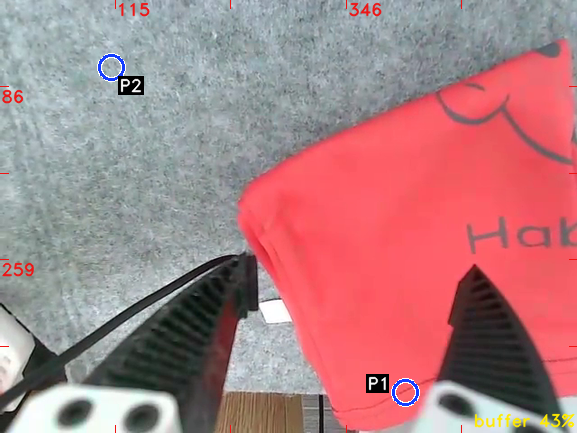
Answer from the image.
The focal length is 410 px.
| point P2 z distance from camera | 16 centimeters |
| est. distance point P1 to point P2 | 20 centimeters |
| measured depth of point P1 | 21 centimeters |
